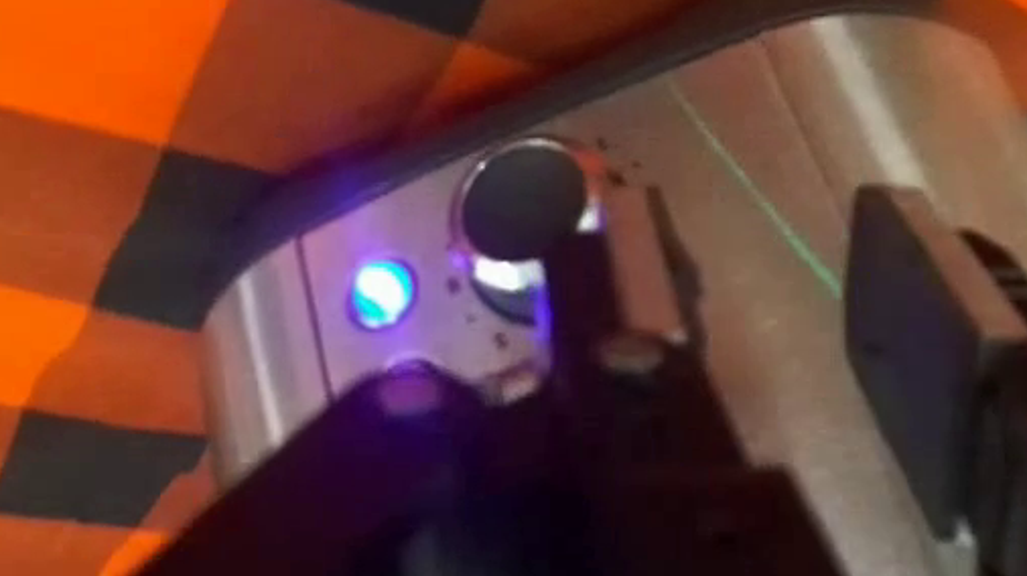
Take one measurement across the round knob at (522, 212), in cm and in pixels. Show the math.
Physical span: about 1.8 cm
Opposite edges: (522, 142), (522, 260)
Apparent span = 260 - 142 = 118 px
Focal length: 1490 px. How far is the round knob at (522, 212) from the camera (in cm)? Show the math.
Depth = focal length * physical span / apparent span = 1490 * 1.8 / 118 = 22.7 cm
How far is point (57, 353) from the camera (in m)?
0.289
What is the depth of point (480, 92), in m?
0.259
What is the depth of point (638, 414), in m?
0.121
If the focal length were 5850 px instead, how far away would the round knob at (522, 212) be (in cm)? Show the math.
Depth = focal length * physical span / apparent span = 5850 * 1.8 / 118 = 89.2 cm
